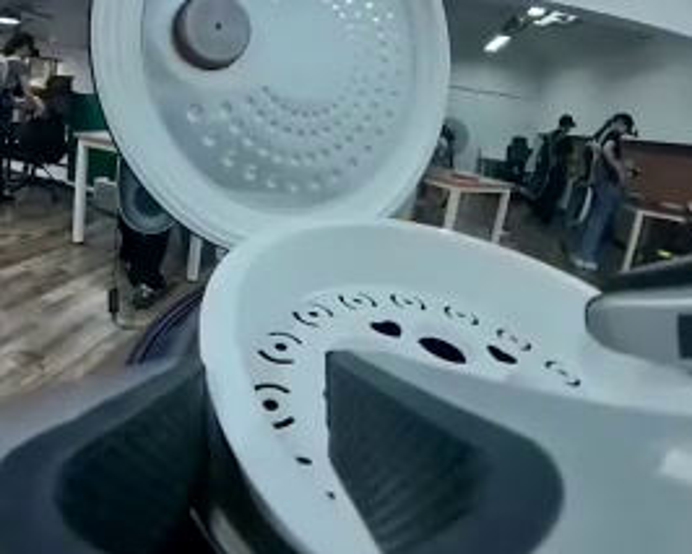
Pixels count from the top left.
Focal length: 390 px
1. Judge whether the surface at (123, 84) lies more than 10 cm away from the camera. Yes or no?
Yes.
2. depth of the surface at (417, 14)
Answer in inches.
10.2
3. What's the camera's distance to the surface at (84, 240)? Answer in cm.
226.7
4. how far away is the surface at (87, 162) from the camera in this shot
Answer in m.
2.010
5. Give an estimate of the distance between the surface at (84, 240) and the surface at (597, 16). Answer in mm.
3984
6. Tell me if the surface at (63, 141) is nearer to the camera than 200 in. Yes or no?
Yes.
